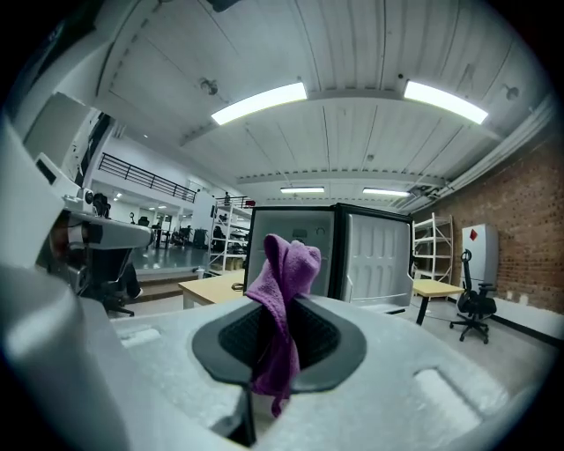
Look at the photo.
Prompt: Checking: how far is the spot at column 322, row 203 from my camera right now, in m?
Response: 4.350 m

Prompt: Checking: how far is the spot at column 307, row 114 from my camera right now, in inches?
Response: 61.0 in

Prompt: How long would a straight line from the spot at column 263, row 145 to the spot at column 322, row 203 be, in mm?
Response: 2758 mm

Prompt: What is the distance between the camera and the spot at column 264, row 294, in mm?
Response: 86 mm

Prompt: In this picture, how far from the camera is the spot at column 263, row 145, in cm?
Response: 230.6 cm

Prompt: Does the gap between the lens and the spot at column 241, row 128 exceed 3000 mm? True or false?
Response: false

